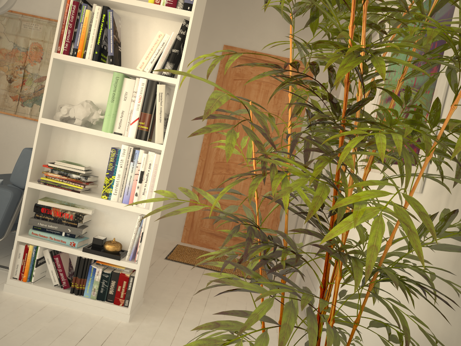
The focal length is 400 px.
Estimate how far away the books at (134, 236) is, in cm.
227.4
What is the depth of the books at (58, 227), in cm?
228.8
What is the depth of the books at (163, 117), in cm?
223.8
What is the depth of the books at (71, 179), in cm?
227.3
